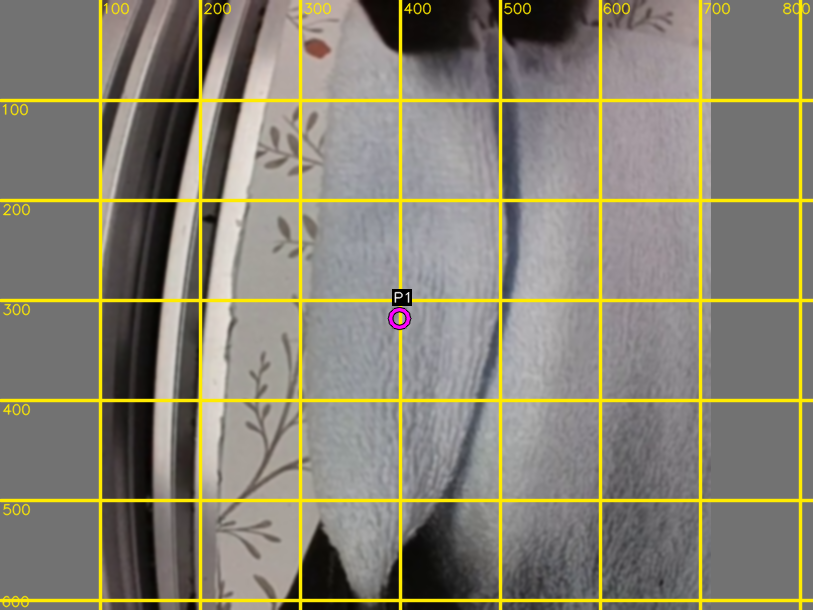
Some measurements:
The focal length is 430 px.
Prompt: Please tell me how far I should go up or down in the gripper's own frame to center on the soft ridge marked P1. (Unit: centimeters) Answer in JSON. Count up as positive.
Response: {"up_cm": 5}

